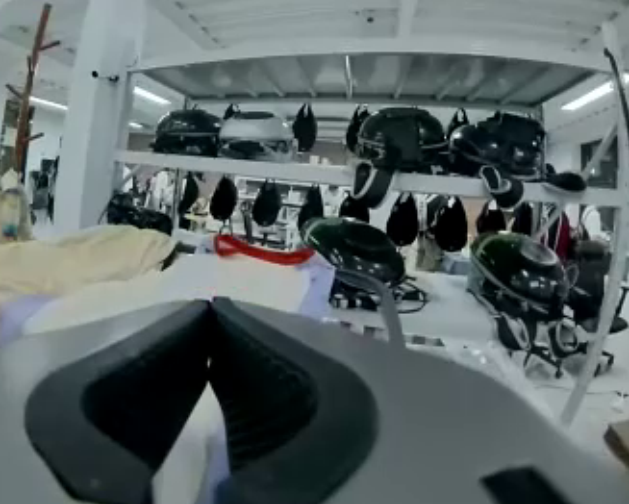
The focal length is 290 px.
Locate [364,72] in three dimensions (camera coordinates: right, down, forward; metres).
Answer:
(0.241, -0.695, 1.064)

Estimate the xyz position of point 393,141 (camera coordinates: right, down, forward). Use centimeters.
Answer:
(24.5, -31.1, 85.2)

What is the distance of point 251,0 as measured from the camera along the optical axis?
1.786m

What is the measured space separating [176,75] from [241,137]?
55.4cm

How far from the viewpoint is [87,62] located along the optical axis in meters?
0.845

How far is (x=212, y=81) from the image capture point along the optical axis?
1.207 meters

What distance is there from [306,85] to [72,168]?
1.186 meters

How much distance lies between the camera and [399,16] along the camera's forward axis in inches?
72.47

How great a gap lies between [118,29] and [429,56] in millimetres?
1328

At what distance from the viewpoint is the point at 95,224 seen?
1.071 m

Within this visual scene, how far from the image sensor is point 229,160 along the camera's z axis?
0.946 meters

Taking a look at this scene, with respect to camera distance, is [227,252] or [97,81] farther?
[97,81]

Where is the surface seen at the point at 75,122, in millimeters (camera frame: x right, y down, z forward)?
(-1032, -522, 907)

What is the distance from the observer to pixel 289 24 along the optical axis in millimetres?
2179

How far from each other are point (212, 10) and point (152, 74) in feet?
5.077

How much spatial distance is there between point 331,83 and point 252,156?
0.564m

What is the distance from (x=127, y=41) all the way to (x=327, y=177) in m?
1.154

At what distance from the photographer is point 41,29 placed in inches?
22.20

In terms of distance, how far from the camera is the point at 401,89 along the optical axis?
1266 mm

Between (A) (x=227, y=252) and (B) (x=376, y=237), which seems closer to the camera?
(A) (x=227, y=252)
